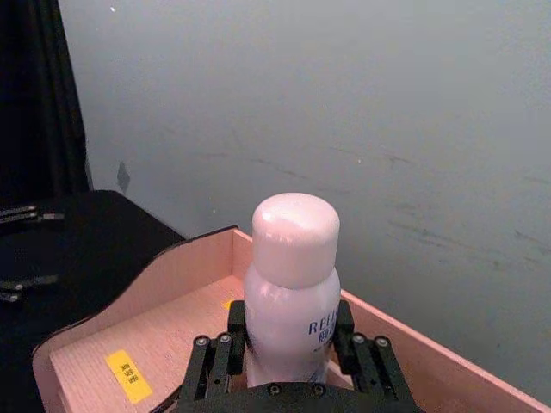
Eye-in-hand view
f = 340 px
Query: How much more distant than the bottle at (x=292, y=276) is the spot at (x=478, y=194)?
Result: 5.5 in.
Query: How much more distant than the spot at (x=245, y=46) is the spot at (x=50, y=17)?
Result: 14.2 in.
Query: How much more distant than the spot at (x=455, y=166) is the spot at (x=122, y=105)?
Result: 15.8 in.
